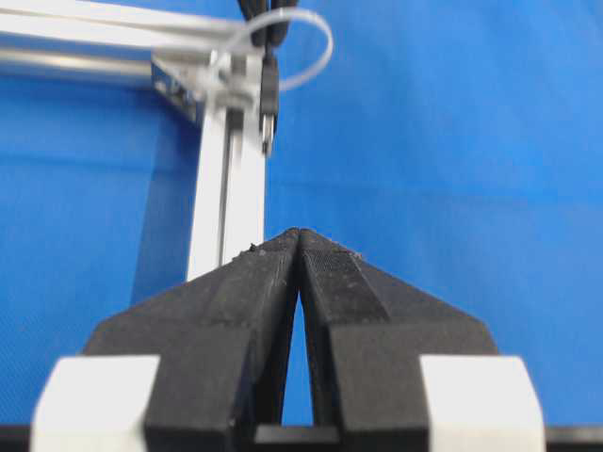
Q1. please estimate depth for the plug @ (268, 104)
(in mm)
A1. ~246 millimeters

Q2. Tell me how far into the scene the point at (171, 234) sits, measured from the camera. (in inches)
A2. ~10.7 inches

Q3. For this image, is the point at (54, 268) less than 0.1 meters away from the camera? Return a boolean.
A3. false

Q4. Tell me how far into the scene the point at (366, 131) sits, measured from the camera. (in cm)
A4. ~33.6 centimeters

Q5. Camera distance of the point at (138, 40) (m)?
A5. ~0.305 meters

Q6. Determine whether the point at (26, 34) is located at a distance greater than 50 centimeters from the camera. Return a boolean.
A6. false

